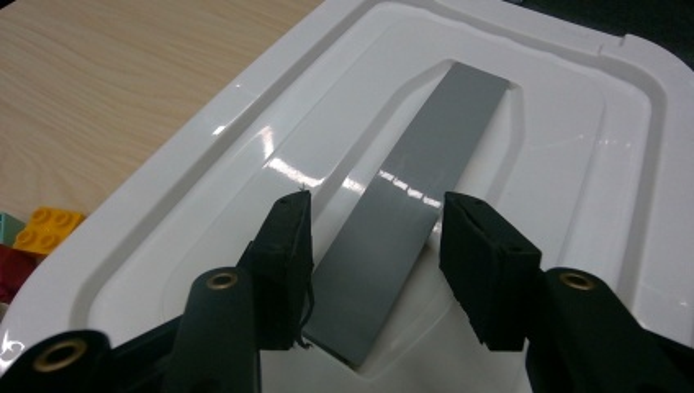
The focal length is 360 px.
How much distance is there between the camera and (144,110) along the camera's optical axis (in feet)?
1.03

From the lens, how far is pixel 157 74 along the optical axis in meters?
0.34

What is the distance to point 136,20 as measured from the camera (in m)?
0.38

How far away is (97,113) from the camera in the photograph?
1.023 ft

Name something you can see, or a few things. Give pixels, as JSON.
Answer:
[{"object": "white lid", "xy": [573, 164]}]

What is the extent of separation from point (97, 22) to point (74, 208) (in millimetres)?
234

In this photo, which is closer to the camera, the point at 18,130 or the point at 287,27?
the point at 18,130

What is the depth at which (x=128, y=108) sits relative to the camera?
31.5 cm

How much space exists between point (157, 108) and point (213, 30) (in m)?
0.11

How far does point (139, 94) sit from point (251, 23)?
0.447 ft

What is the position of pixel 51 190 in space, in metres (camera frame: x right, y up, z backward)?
(-0.228, 0.004, -0.273)

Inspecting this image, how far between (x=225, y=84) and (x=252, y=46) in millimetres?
57

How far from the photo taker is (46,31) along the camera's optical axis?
36.8cm

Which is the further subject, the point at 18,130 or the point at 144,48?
the point at 144,48

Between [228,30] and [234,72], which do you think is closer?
[234,72]

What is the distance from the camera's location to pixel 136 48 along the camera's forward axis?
356mm

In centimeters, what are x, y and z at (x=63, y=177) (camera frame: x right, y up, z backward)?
(-22.4, 1.5, -27.9)

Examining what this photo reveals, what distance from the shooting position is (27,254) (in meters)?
0.23
